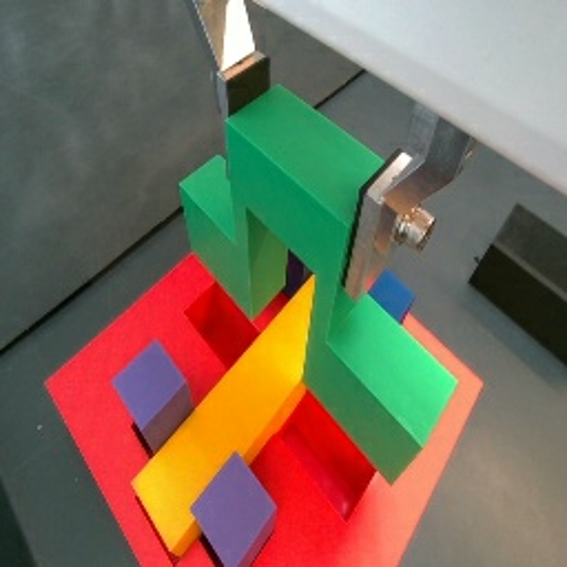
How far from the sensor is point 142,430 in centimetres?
17.9

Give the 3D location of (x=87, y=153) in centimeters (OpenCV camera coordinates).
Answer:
(-18.6, -9.7, 33.8)

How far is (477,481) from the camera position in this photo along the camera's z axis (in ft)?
0.92

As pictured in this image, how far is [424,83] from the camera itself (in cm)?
6.7

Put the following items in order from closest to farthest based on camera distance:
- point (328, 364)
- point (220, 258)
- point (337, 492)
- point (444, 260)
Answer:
1. point (328, 364)
2. point (220, 258)
3. point (337, 492)
4. point (444, 260)

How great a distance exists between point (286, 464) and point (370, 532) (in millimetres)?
60

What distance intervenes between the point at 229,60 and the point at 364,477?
217mm

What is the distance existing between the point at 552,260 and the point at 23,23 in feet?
1.79

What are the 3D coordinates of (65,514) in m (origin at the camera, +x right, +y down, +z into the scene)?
(-0.157, 0.128, 0.255)

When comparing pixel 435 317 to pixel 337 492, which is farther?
pixel 435 317

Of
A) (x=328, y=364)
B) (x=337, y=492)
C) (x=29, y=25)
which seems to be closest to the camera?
(x=328, y=364)

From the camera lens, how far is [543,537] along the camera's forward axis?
0.867 ft

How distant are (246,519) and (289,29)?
459 mm

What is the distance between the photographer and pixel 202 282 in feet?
0.95

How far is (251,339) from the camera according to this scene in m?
0.29

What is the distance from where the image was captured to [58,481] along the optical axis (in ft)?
0.87

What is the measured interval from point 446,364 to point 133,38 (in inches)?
14.87

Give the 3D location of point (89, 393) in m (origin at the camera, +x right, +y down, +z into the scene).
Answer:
(-0.132, 0.057, 0.243)

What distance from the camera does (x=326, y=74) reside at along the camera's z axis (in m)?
0.51

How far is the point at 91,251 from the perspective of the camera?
344 millimetres

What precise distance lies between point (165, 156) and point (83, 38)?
0.11 metres

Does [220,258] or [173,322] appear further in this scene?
[173,322]

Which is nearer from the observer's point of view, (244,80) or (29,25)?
(244,80)
